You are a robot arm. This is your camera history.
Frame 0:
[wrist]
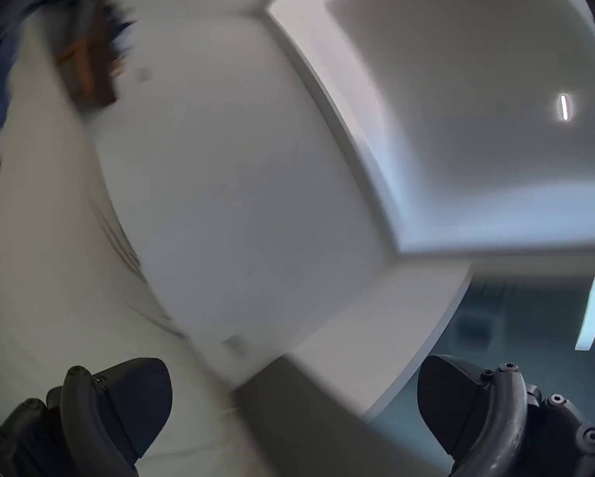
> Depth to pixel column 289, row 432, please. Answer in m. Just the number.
0.76
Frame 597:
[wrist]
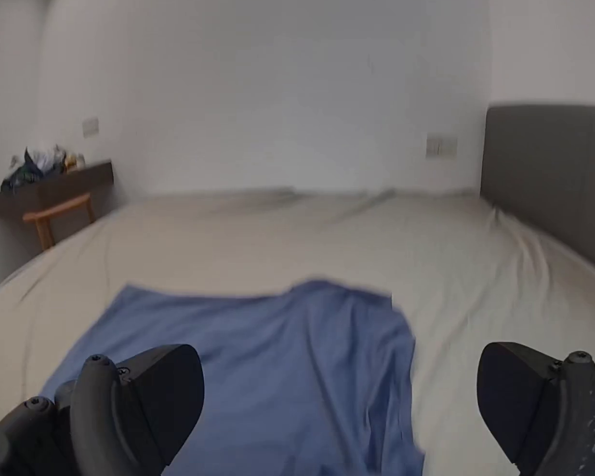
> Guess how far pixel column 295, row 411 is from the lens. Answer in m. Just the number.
0.35
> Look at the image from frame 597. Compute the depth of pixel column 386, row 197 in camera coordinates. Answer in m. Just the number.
1.28
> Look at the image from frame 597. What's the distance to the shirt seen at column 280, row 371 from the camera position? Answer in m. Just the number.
0.42
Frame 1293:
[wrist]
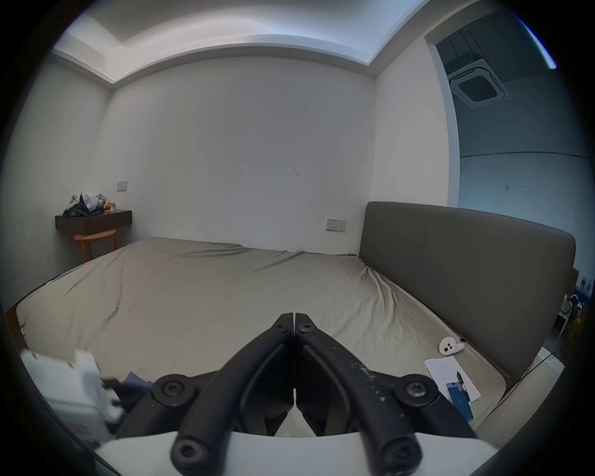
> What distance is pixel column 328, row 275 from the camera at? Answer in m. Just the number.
1.05
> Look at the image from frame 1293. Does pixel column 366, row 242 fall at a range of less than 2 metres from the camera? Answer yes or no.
Yes
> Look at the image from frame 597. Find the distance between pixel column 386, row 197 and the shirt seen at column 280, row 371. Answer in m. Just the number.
1.07
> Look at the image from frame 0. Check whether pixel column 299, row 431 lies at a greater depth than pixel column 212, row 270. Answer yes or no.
No
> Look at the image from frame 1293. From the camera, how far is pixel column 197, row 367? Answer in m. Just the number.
0.32
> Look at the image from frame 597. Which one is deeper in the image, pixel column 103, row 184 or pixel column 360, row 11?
pixel column 103, row 184
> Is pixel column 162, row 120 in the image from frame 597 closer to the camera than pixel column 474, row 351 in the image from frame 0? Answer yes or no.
Yes
